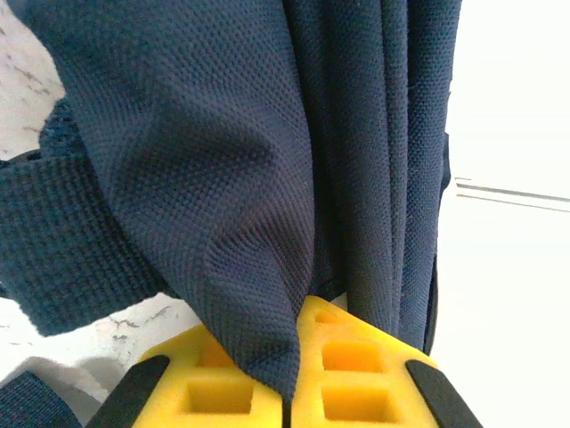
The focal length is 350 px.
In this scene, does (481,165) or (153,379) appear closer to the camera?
(153,379)

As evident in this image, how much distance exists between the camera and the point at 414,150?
94 millimetres

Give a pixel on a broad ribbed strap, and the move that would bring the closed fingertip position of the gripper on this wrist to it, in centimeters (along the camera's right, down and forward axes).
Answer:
(62, 259), offset (-3.4, -2.3, -4.3)

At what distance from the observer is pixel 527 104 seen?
421 millimetres

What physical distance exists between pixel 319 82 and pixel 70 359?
14.5cm

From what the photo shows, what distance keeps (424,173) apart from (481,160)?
571mm

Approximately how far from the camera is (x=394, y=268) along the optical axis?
3.79 inches

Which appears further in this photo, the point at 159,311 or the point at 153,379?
the point at 159,311

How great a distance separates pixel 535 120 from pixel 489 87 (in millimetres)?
85

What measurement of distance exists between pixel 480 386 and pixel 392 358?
0.65 metres

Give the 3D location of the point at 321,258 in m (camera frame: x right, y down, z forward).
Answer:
(0.010, 0.012, 0.091)

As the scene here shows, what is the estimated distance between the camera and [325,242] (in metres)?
0.09

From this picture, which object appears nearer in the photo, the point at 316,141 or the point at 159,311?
the point at 316,141

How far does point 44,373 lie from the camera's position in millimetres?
133

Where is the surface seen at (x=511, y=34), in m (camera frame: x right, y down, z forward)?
(0.226, -0.176, 0.339)

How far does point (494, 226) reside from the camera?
641 mm

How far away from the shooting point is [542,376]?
53.5 centimetres

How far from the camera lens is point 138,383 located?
57 millimetres
